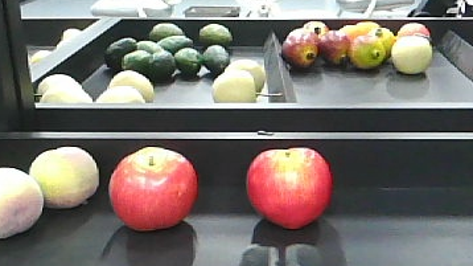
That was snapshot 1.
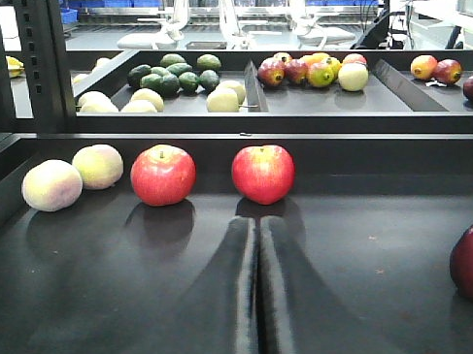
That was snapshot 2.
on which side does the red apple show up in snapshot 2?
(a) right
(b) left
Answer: b
